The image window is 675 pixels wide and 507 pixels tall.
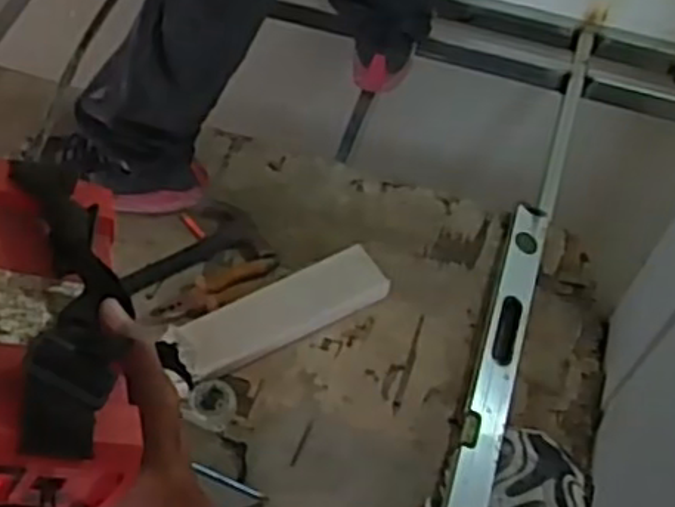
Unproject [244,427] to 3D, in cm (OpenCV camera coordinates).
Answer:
(-12.0, 22.4, 108.3)

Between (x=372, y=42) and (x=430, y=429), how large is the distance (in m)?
0.644

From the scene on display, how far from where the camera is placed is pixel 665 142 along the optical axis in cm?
169.6

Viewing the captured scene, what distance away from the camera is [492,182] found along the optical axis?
1763mm

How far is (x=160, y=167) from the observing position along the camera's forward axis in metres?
1.233

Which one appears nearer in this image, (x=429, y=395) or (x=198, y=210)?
(x=429, y=395)

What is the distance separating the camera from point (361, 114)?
58.02 inches

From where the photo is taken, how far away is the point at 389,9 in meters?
1.378

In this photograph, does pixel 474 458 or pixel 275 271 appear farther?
pixel 275 271

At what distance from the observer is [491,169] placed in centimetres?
176.7

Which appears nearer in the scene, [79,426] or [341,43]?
[79,426]

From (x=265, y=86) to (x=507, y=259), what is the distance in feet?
2.650

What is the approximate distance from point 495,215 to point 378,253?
188 mm

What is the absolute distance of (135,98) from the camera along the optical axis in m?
1.119

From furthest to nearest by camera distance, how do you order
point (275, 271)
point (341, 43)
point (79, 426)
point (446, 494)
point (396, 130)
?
point (396, 130), point (341, 43), point (275, 271), point (446, 494), point (79, 426)

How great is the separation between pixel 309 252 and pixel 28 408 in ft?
3.008

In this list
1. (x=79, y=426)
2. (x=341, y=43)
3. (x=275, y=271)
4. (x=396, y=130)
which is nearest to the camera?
(x=79, y=426)

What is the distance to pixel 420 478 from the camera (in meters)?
1.071

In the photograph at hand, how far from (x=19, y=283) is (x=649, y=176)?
149.9 centimetres

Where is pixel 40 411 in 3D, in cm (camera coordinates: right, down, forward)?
(-14.7, 7.8, 41.6)

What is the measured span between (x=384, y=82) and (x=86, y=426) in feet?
3.630

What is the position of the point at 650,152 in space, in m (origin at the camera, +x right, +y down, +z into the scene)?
(0.597, -0.187, 1.693)

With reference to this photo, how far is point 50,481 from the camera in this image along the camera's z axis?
0.449 meters
